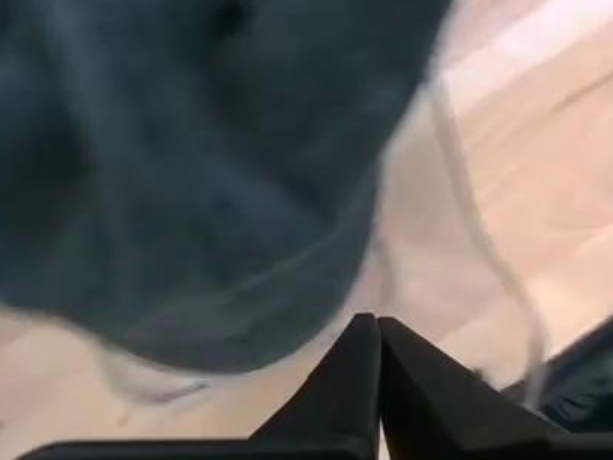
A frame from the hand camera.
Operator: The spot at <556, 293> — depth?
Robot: 252 millimeters
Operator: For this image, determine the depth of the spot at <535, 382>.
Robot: 254 millimeters
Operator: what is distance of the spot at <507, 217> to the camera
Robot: 246 millimeters
